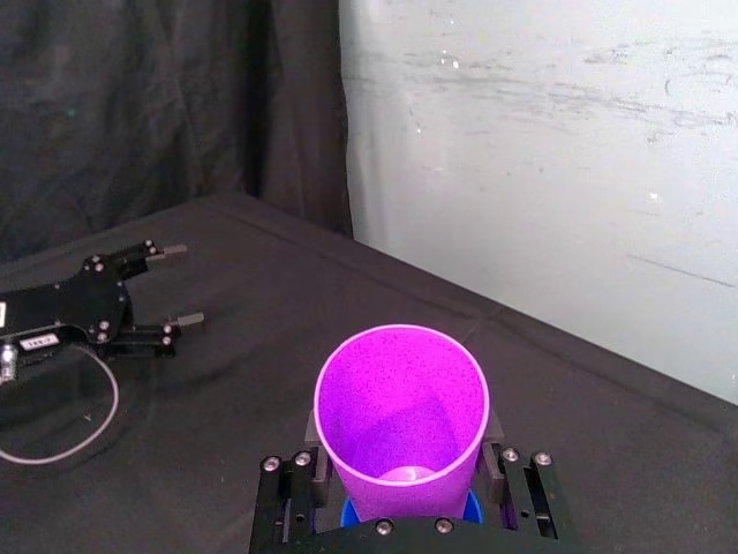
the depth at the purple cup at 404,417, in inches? The camera is 7.5in from the purple cup at 404,417.
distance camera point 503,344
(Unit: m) 0.420m from the camera.
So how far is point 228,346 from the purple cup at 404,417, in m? About 0.304m.
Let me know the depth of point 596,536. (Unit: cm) Estimated at 27.0cm.
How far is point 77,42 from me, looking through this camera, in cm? Depth: 60.7cm.
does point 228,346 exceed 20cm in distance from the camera yes
